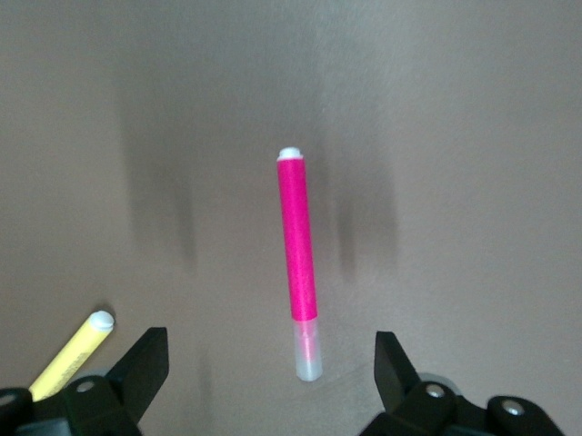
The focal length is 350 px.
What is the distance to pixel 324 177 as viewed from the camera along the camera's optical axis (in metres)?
0.204

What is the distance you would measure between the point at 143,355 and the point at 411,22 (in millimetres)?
211

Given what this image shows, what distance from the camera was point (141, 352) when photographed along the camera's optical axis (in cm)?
12.9

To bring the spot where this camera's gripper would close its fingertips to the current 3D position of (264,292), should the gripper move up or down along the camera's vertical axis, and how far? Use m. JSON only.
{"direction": "up", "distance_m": 0.020}

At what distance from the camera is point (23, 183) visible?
22.0 centimetres

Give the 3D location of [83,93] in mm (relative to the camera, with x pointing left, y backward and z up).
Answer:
(129, -214, 79)

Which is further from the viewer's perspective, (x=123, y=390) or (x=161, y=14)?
(x=161, y=14)

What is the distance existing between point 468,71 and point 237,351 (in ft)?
0.688

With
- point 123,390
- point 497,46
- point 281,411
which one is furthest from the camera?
point 281,411

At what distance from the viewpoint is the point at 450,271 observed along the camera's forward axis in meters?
0.200

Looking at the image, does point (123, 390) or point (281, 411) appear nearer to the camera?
point (123, 390)

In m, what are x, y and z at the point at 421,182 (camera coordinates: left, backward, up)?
(-0.072, -0.199, 0.023)

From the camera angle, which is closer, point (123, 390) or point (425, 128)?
point (123, 390)

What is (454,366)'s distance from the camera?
20.3 centimetres

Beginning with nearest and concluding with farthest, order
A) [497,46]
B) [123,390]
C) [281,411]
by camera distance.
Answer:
[123,390]
[497,46]
[281,411]

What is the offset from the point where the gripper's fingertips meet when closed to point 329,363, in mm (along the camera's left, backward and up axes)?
(-32, -45, -22)

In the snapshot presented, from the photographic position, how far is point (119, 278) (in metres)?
0.218

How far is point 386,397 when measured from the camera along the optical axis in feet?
0.437

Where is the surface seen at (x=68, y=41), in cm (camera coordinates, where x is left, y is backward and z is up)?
(13.7, -21.2, 11.0)

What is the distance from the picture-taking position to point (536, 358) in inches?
7.80

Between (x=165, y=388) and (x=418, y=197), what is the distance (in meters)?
0.194

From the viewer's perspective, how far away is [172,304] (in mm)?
216

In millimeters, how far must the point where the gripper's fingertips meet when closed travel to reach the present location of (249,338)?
52

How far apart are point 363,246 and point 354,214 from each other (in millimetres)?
19

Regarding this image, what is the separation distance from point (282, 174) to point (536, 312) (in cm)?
16.3

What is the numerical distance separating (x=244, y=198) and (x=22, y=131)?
14.7 cm

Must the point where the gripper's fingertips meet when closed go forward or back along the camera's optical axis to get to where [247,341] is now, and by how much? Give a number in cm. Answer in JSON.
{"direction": "forward", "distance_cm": 4.9}
